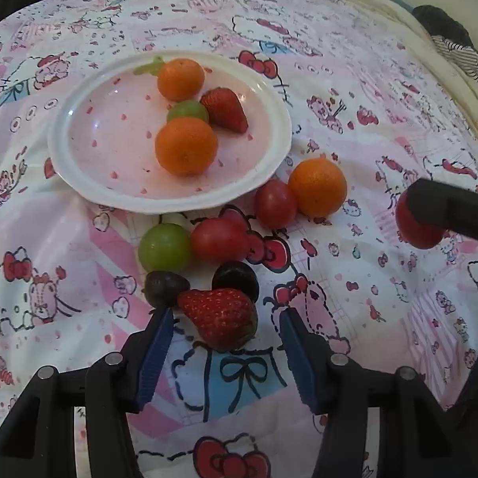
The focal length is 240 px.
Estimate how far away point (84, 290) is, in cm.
12.9
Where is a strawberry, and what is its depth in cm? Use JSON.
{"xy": [223, 105], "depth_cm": 17.3}
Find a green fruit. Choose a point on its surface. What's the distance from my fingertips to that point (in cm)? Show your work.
Where the fingertips would meet: at (225, 313), depth ≈ 13.1 cm
Green fruit: at (165, 246), depth ≈ 13.3 cm
Forward = object depth - fingertip depth = 13.3 - 13.1 = 0.2 cm
Right of the fingertips ≈ -3.3 cm
Down from the fingertips ≈ -3.6 cm
Straight-line distance = √(forward² + right² + down²) = √(0.2² + (-3.3)² + (-3.6)²) = 4.9 cm
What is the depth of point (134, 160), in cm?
17.2
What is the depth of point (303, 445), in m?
0.104
